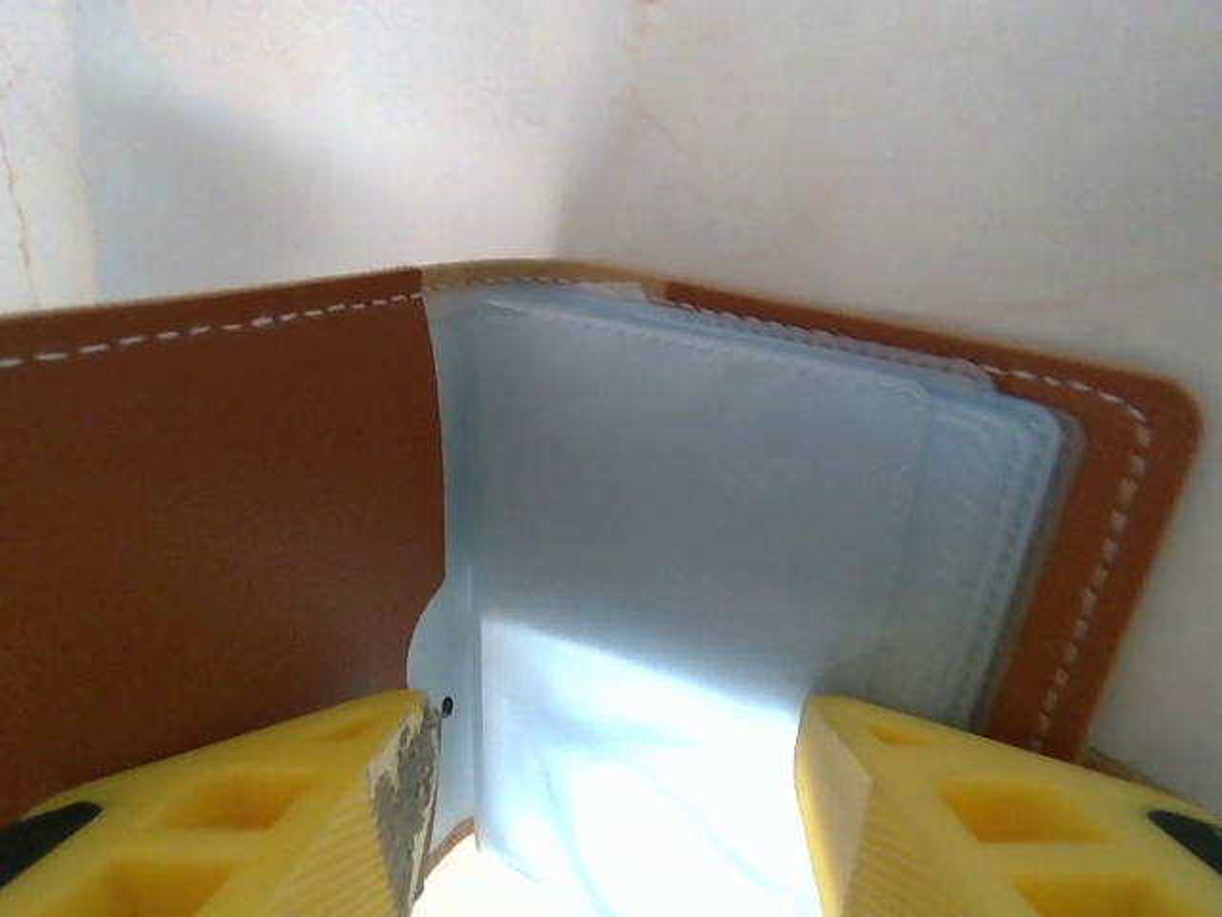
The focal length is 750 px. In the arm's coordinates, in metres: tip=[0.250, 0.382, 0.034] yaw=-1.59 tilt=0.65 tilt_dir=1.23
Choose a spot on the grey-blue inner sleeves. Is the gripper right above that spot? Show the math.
Grey-blue inner sleeves: pixel (688, 554)
Where the gripper would land: (679, 675)
Gap right in the picture: about 0.002 m
Gap up in the picture: about 0.019 m
Picture right, in the arm's axes = (cos(yaw), sin(yaw)) = (cos(-1.59), sin(-1.59)) = (-0.019, -1.000)
Picture up, in the arm's axes = (-sin(yaw), cos(yaw)) = (1.000, -0.019)
Move = gap right * picture right + gap up * picture up = 0.002 * (-0.019, -1.000) + 0.019 * (1.000, -0.019) = (0.019, -0.002) m
Goal = tip + move = (0.250, 0.382) + (0.019, -0.002) = (0.269, 0.380) m
Distance to move = sqrt(0.019^2 + (-0.002)^2) = 0.019 m
Lined up (within 0.02 m)? 0.019 < 0.02, so yes
